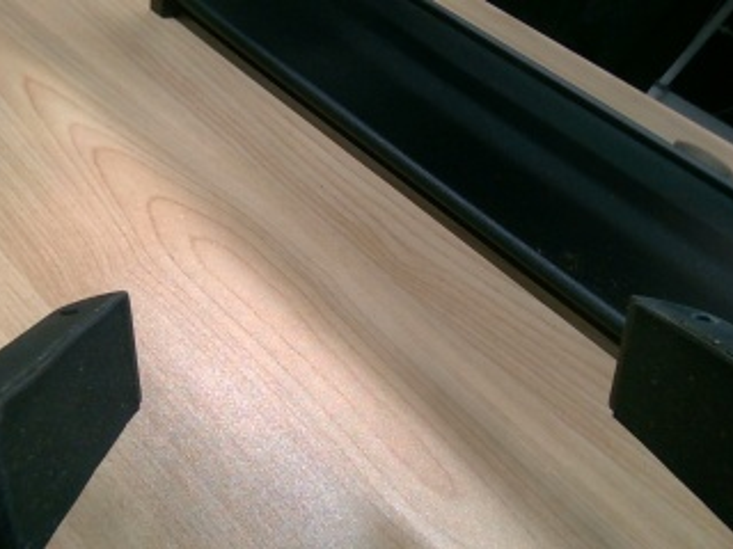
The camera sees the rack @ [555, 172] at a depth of 14.5 in.
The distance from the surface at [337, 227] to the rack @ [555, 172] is 7.4 in.
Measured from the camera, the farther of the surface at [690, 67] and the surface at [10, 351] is the surface at [690, 67].
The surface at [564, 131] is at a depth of 16.8 in.
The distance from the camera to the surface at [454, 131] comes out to 14.1 in.
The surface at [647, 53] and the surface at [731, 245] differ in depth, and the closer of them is the surface at [731, 245].
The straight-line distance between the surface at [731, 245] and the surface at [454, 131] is 8.6 in.
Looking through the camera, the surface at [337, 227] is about 10.6 in away.
